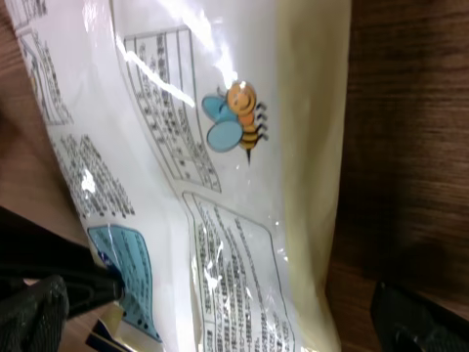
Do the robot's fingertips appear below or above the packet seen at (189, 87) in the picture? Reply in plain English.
In the picture, the robot's fingertips are below the packet seen at (189, 87).

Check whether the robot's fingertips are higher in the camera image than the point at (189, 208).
No.

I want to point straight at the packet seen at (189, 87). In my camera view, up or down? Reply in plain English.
Move up in the image.

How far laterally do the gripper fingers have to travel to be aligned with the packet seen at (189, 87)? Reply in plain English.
Around 0.3 in to the left.

